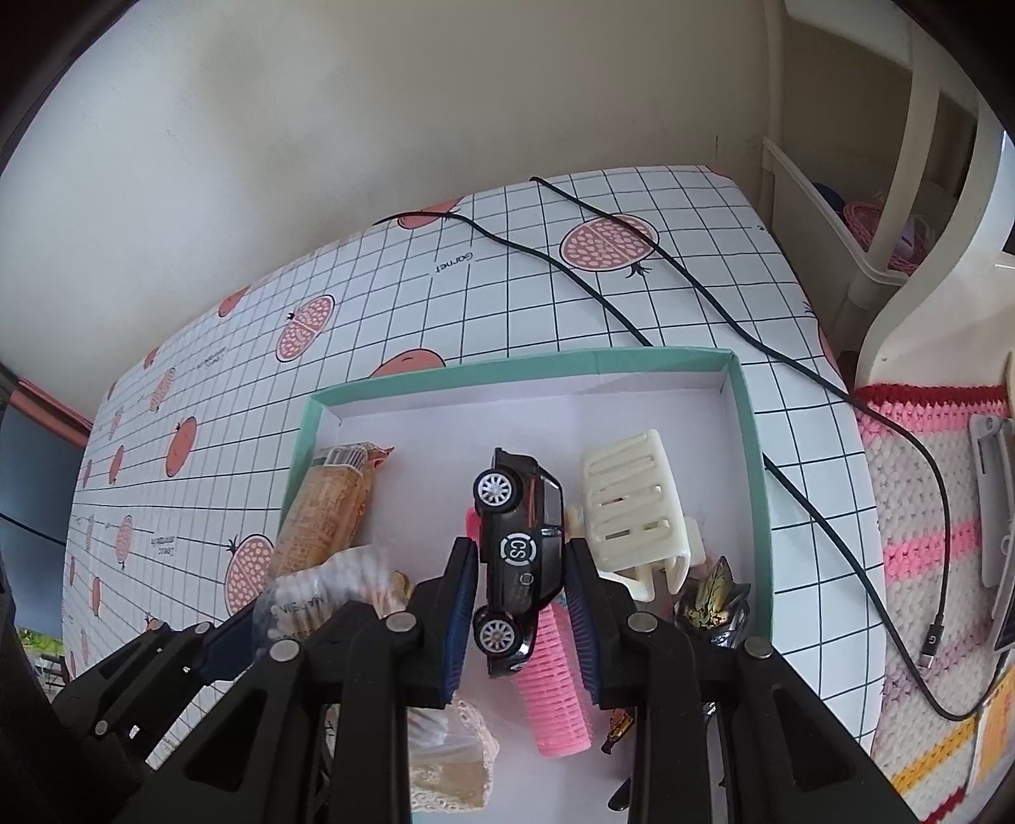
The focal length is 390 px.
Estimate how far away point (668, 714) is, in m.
0.05
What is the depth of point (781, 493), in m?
0.16
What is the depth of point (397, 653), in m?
0.07
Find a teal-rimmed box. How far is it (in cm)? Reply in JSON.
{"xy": [664, 359], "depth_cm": 17.8}
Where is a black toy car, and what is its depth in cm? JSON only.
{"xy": [519, 502], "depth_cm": 10.4}
